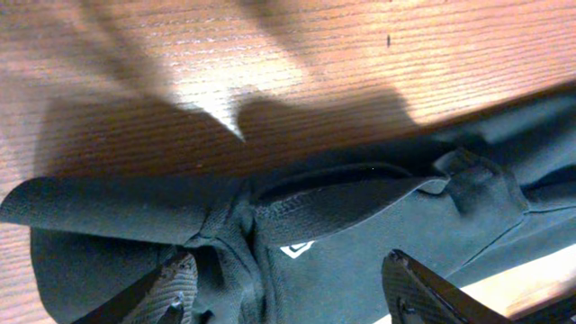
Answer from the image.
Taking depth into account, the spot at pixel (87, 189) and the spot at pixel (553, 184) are 30 cm apart.
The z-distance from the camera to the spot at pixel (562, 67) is 19 cm.
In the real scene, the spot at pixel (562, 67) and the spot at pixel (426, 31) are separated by 12 cm, point to point.
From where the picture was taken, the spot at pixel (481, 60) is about 17 cm away.
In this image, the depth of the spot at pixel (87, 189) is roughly 12 cm.
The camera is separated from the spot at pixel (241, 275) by 13 cm.
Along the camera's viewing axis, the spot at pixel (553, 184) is 22 cm out.
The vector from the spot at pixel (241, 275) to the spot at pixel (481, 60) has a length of 18 cm.
